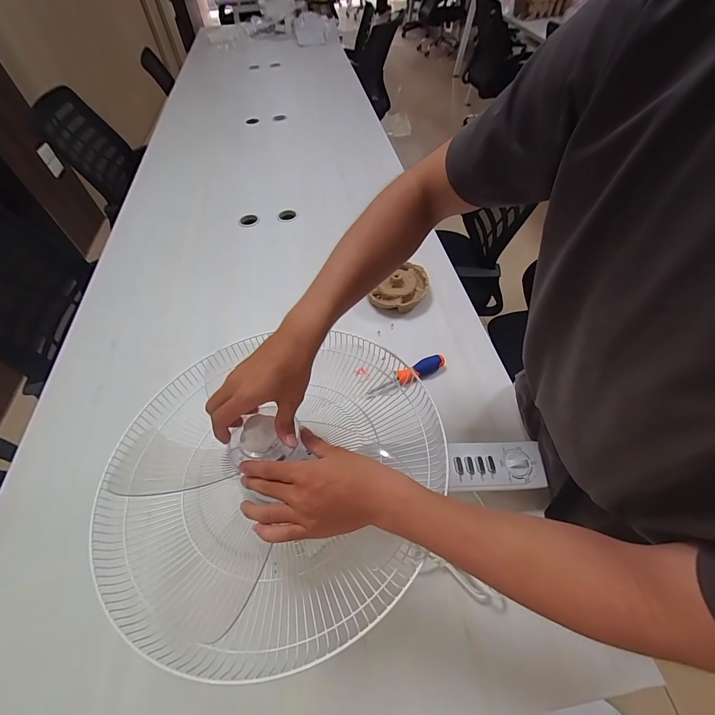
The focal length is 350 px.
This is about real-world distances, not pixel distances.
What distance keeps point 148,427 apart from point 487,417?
0.592 m

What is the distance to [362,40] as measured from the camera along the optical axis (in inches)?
80.91

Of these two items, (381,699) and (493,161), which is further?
(381,699)

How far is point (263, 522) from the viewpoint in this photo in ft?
1.150

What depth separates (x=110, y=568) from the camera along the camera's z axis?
0.387 meters

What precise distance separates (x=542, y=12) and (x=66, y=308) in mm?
2769

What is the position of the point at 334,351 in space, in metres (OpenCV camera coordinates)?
(-0.038, -0.011, 0.586)

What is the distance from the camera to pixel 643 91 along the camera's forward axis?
215 millimetres

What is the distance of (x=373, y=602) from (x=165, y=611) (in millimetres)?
221

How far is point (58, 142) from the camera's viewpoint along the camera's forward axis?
1220 mm

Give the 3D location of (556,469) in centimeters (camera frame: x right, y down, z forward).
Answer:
(27.8, 15.6, 48.3)

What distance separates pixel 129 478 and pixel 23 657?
1.169 feet

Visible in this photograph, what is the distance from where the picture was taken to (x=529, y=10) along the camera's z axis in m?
1.935

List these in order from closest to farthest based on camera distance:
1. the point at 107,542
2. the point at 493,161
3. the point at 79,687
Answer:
the point at 493,161, the point at 107,542, the point at 79,687

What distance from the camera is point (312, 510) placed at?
13.60 inches

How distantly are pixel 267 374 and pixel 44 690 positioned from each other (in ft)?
1.920

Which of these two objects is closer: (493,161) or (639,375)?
(639,375)

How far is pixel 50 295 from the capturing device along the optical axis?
95.5 cm

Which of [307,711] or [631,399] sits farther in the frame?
[307,711]

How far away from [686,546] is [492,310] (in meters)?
1.047

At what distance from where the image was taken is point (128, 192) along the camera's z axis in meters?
1.430

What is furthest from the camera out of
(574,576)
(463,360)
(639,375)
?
(463,360)

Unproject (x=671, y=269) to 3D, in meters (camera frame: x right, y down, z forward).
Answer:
(0.197, -0.055, 0.218)
